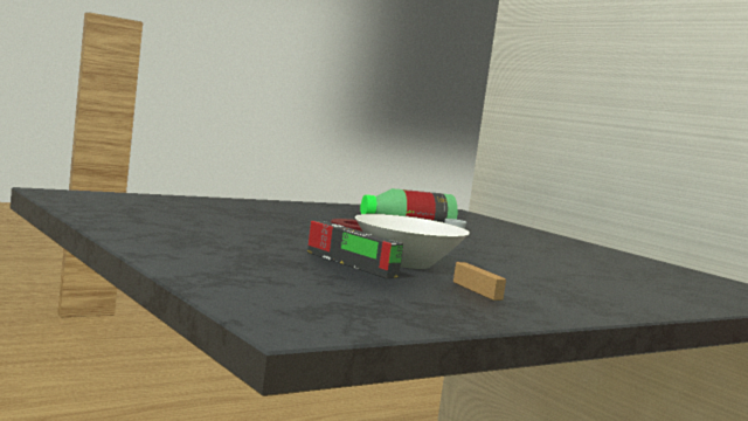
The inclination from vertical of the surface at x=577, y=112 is 0 deg.
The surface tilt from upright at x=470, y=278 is 0 deg.
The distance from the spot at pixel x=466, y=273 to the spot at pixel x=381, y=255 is 0.085 meters.
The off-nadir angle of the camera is 83 deg.
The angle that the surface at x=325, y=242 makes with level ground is 90 deg.
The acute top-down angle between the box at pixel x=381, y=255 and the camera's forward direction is 46 deg.
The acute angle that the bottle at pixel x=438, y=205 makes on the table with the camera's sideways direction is 19 deg.
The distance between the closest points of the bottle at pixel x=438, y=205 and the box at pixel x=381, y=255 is 0.252 meters.
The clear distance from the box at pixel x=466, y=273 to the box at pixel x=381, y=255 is 0.057 meters.
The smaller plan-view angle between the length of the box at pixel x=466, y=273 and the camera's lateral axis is 63 deg.
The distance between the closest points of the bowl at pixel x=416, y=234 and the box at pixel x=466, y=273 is 0.031 meters.
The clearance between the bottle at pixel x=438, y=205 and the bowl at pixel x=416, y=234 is 0.187 meters.
